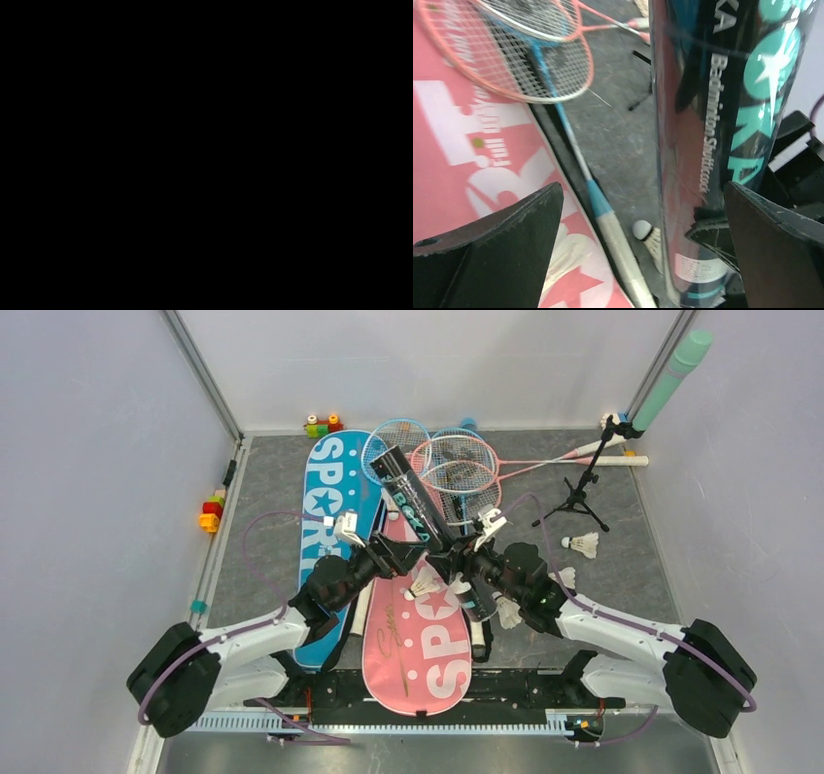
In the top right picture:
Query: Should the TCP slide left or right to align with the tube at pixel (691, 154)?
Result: Right for the tube at pixel (691, 154).
